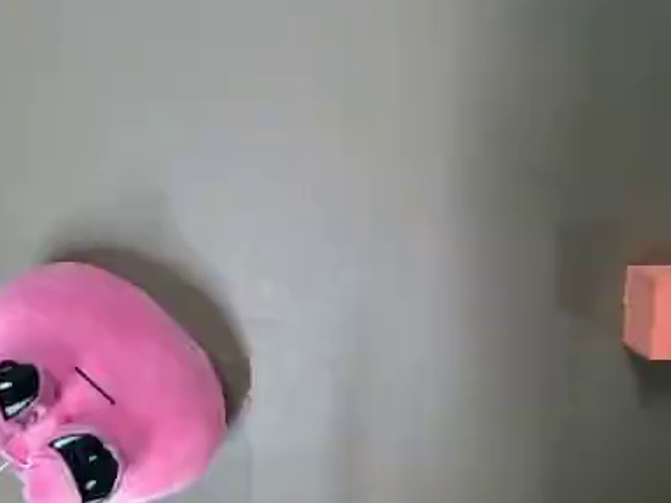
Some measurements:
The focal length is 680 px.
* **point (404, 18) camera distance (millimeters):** 520
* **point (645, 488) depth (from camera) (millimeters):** 554
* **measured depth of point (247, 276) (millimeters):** 553
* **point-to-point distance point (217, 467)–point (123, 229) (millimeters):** 214
